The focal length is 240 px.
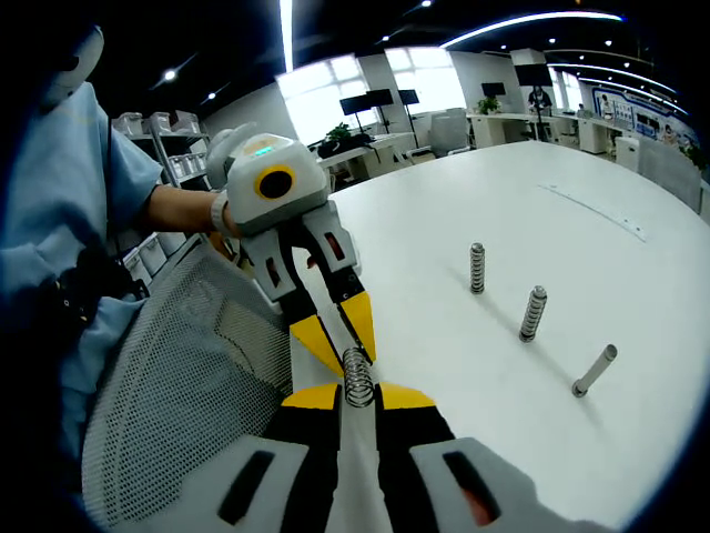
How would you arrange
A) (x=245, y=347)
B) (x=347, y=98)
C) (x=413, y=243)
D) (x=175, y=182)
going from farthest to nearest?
(x=347, y=98) > (x=175, y=182) > (x=413, y=243) > (x=245, y=347)

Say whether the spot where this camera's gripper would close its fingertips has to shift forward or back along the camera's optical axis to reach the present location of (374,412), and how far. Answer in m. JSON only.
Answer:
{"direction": "forward", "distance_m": 0.050}

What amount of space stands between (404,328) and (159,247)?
189.2 cm

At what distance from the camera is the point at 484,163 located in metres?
0.61

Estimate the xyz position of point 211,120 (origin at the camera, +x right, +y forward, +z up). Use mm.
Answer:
(-2959, 3215, 3079)

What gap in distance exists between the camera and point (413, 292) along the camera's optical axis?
0.911 ft

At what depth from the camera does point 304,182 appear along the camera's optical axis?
15.5 cm

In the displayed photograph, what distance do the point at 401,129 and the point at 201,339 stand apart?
16.048 ft

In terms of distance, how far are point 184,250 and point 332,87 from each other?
3.99m

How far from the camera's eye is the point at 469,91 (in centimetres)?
353.5

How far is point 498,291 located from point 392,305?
127 mm

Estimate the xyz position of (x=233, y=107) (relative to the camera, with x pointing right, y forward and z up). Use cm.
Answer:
(-246.7, 321.5, 328.0)

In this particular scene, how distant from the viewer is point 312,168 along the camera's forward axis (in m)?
0.15

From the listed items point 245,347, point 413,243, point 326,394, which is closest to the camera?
point 326,394

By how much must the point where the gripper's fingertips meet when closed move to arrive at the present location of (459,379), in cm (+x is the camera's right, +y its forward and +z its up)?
(8.2, 4.9, -2.8)

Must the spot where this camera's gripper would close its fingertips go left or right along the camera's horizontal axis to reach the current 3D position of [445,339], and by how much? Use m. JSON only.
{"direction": "right", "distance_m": 0.080}

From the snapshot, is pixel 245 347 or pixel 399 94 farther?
pixel 399 94

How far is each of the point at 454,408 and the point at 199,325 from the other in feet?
0.92

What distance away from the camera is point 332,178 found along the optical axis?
82.66 inches

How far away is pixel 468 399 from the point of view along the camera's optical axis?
15.7cm

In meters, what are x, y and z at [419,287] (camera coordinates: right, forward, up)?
(0.074, 0.282, -0.015)

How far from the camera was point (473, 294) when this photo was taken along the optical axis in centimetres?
24.3

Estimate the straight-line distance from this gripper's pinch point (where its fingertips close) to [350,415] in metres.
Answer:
0.08

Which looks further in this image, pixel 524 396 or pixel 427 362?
pixel 427 362

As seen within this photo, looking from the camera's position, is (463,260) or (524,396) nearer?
(524,396)

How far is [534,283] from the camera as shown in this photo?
0.717ft

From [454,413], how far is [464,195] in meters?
0.44
